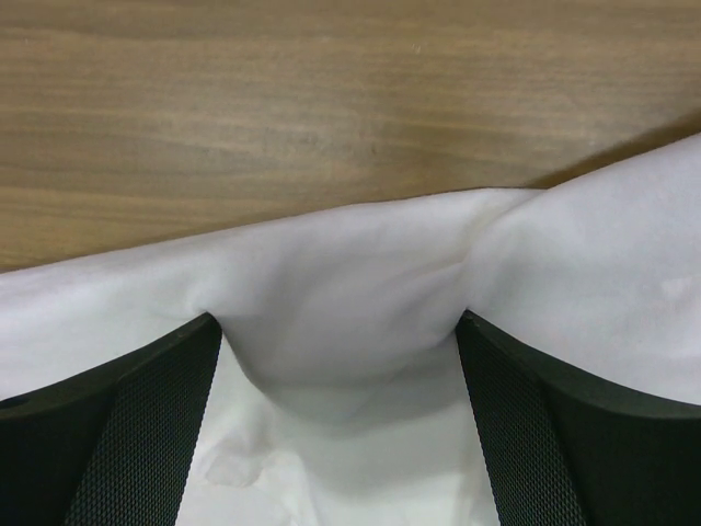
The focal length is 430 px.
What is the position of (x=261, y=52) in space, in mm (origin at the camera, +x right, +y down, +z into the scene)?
(-30, -70, 140)

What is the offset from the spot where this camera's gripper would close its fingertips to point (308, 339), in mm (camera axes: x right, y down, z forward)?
(-10, 6, 2)

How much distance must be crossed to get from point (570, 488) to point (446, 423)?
0.276ft

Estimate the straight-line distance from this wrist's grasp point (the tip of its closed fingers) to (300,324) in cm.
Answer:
1.2

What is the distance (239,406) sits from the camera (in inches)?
6.45

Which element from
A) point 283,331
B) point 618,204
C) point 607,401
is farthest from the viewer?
point 283,331

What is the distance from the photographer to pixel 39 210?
0.17 metres

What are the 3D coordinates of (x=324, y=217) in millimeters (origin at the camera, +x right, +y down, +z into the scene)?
(-10, -16, 145)

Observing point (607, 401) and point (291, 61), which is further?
point (291, 61)

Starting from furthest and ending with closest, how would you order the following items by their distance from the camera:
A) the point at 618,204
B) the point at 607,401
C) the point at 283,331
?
the point at 283,331 > the point at 618,204 > the point at 607,401

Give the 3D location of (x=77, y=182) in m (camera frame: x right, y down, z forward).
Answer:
(-0.105, -0.032, 0.162)

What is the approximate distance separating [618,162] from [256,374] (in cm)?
14.1

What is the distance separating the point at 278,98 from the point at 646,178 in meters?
0.12

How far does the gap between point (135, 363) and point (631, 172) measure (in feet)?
0.48

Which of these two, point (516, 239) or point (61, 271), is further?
point (61, 271)

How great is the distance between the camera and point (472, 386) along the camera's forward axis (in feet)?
0.44

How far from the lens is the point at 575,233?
13.1 centimetres

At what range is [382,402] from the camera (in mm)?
157

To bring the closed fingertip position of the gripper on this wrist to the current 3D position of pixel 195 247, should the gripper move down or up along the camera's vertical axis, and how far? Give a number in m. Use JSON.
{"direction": "up", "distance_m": 0.026}

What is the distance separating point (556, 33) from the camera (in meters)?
0.13

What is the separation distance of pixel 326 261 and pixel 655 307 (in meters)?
0.11

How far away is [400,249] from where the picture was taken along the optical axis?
0.14 m

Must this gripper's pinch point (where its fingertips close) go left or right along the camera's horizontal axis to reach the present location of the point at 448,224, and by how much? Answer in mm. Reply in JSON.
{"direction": "right", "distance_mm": 37}

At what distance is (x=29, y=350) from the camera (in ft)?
0.55

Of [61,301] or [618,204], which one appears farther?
[61,301]

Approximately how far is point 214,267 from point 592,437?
4.71 inches

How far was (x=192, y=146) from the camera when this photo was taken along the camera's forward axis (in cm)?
15.2
